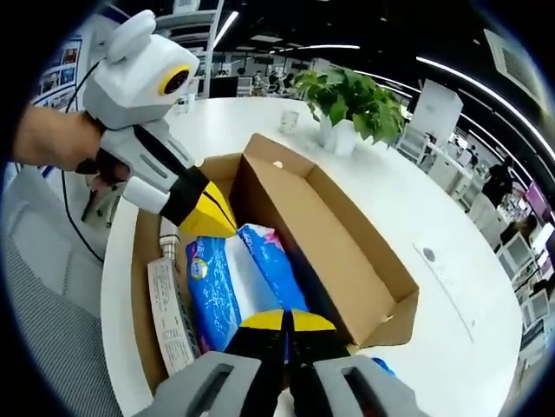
Operator: What's the distance between the surface at (397, 201) and the surface at (333, 155), in m? Leave out the unit.
Robot: 0.254
Operator: What's the distance between the surface at (277, 74) and the surface at (405, 340), in m? Leave out the unit.
Robot: 6.468
Operator: What's the distance between the surface at (264, 331) and the surface at (370, 166), in m? Leave out the unit.
Robot: 0.629
Operator: Which sits further from the lens, the surface at (277, 74) or the surface at (405, 340)?
Robot: surface at (277, 74)
